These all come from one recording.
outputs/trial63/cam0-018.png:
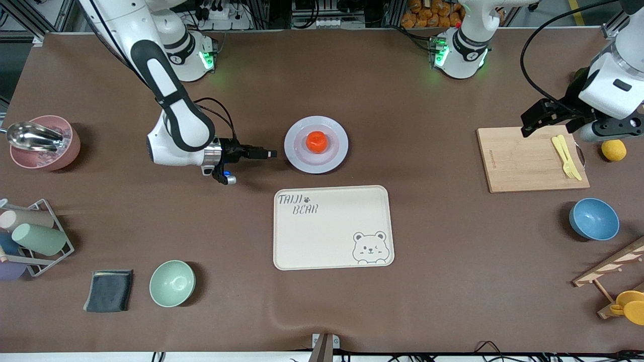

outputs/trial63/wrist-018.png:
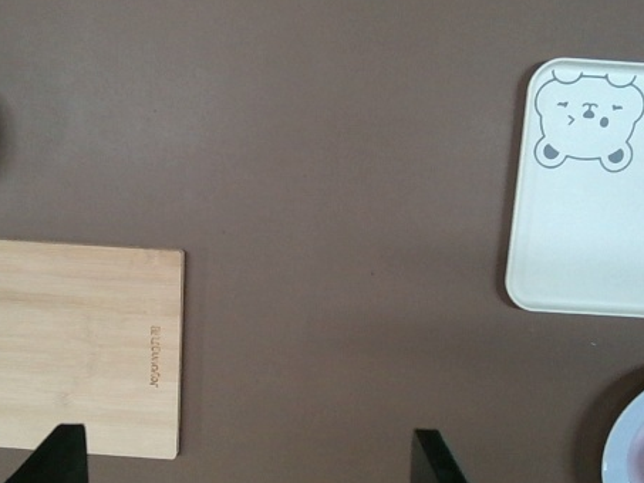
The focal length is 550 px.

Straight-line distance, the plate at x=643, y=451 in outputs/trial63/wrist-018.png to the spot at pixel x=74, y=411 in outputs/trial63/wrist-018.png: 0.643 m.
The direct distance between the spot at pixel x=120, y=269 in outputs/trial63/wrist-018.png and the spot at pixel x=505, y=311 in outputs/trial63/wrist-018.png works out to 0.423 m.
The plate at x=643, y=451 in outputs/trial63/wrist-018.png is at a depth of 0.640 m.
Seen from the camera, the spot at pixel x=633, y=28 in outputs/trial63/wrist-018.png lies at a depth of 0.592 m.
